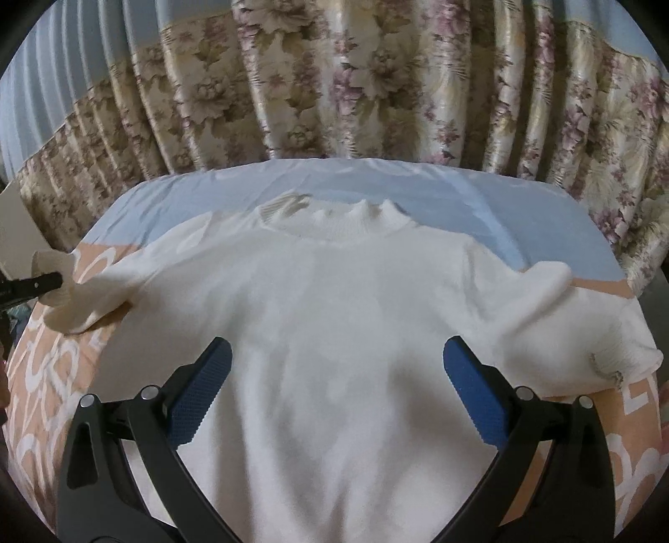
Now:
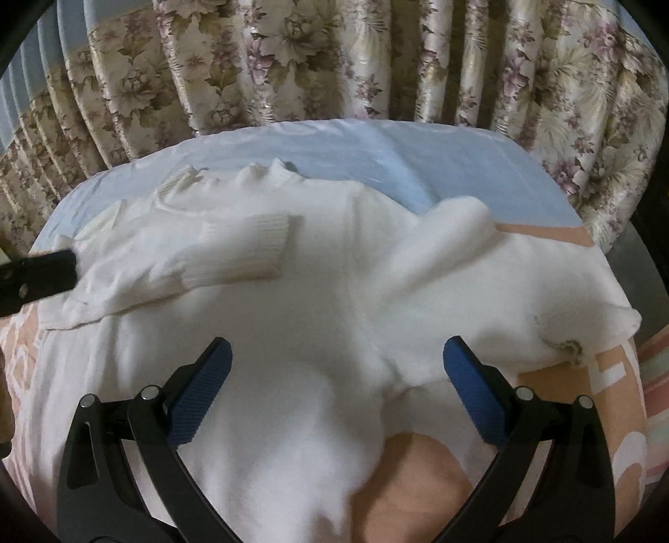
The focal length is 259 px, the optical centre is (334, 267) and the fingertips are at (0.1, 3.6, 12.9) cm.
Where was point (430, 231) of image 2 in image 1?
[529, 286]
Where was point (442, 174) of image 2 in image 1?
[524, 231]
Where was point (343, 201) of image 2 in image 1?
[459, 252]
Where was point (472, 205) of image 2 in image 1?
[564, 268]
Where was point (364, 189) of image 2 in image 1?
[474, 243]
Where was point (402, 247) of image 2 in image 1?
[511, 298]
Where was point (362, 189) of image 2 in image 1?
[473, 242]
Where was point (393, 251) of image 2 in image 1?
[504, 300]
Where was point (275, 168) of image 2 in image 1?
[389, 208]
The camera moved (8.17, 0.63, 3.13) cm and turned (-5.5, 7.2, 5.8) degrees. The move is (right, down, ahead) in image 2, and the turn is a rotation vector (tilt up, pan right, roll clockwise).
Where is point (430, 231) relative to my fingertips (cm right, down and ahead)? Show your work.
Match in image 1: (529, 286)
Lens distortion: too large to triangulate
Estimated depth ≈ 16.3 cm
Right of the camera ≈ 6.4 cm
Down from the camera ≈ -2.4 cm
From the fingertips = (right, down, depth) − fingertips = (6.4, -2.4, 16.3) − (0.1, 3.6, 12.9) = (6.3, -6.0, 3.4) cm
Is that point where the fingertips would close? no
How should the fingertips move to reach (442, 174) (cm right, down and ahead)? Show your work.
Match in image 1: (524, 231)
Lens distortion: too large to triangulate
Estimated depth ≈ 25.0 cm
Right of the camera ≈ 11.6 cm
Down from the camera ≈ -10.0 cm
From the fingertips = (right, down, depth) − fingertips = (11.6, -10.0, 25.0) − (0.1, 3.6, 12.9) = (11.5, -13.6, 12.1) cm
Is that point where the fingertips would close? no
